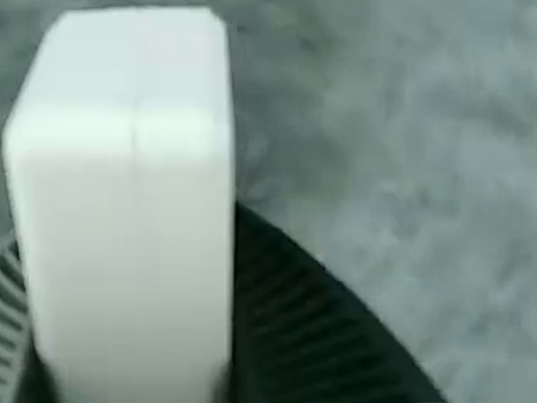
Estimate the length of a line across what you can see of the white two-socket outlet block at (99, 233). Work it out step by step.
Real size ≈ 2.2 cm
Endpoints: (17, 233), (232, 233)
Apparent size = 232 − 17 = 215 px
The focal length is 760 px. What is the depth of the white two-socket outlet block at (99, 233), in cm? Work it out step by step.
Depth = focal length × real size ÷ apparent size = 760 × 2.2 ÷ 215 = 7.8 cm
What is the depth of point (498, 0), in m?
0.117
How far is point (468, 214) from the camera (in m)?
0.124
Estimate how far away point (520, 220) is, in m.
0.125
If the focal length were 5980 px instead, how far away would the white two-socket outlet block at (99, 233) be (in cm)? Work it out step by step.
Depth = focal length × real size ÷ apparent size = 5980 × 2.2 ÷ 215 = 61.2 cm
